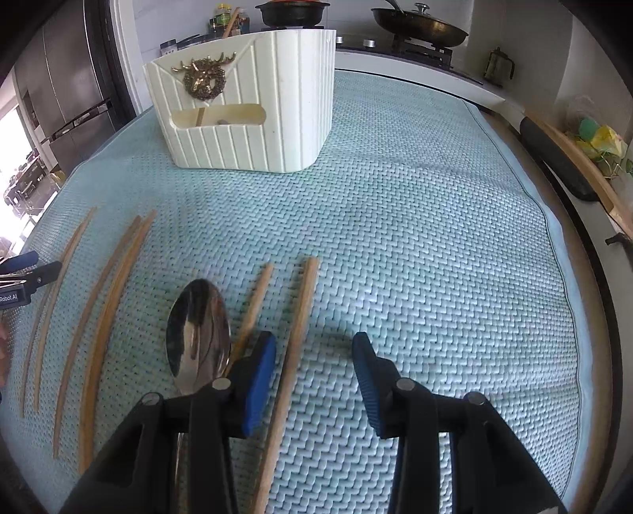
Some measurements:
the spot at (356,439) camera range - 9.9 centimetres
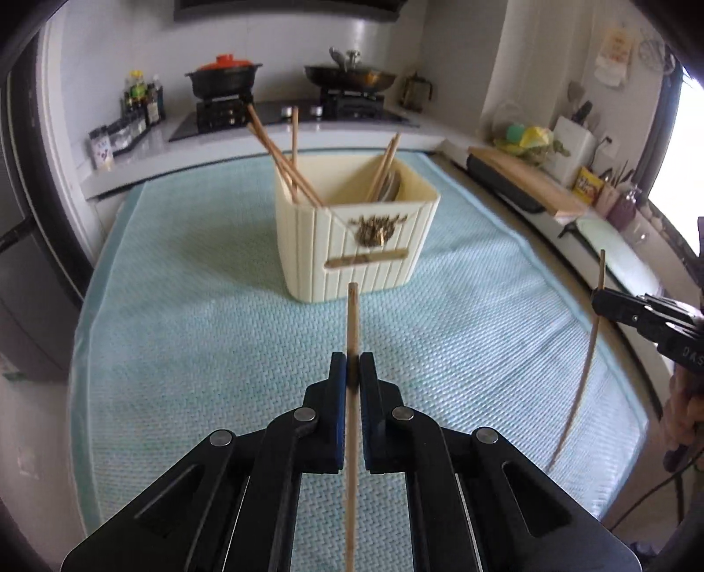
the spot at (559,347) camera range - 30.6 centimetres
